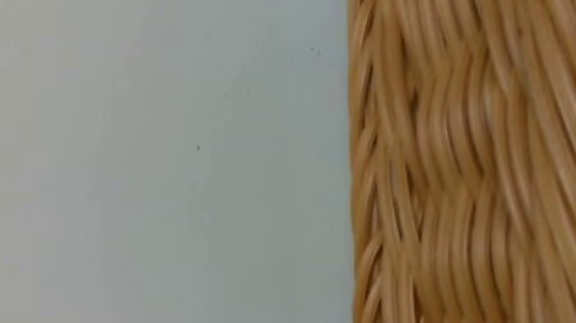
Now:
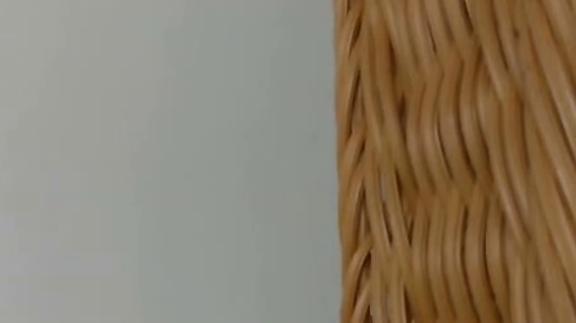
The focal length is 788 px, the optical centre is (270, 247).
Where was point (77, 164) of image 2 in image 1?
out of view
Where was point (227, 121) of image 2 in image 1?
[113, 132]
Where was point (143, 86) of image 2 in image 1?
[30, 101]
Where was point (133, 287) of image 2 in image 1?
[24, 288]
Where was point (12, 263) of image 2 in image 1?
out of view
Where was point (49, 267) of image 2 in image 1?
out of view
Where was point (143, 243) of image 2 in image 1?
[33, 247]
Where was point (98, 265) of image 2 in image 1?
out of view
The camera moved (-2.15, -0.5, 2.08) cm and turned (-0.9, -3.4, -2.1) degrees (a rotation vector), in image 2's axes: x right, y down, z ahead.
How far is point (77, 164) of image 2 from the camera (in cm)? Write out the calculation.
Match in image 1: out of view, so can't triangulate
Estimated depth ≈ 22.0 cm
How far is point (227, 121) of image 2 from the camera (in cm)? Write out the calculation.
Match in image 1: (113, 132)
Lens distortion: small
Corrected for the turn = (113, 132) rotated by (0.9, 3.4, 2.1) degrees = (165, 116)
Parallax in x = 165 - 227 = -62 px
Pixels from centre = 165 - 270 = -105 px
Depth = (focal length × move right - pixels from centre × move ahead) / parallax = (788 × (-2.15) - (-105) × 2.08) / (-62) = (-1694.2 - (-218.4)) / (-62) = -1475.8 / (-62) = 23.8 cm
